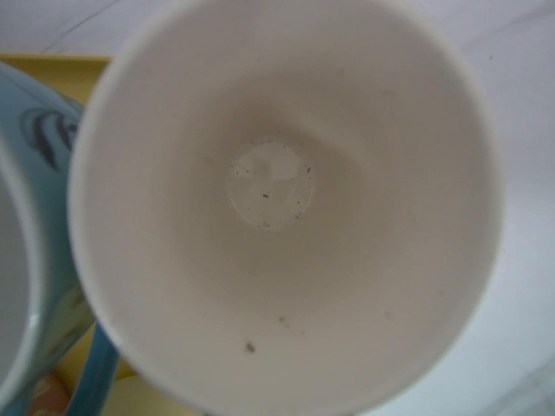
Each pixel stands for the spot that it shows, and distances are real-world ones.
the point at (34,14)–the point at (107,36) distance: 3.9 cm
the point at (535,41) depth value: 14.8 cm
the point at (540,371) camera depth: 18.7 cm
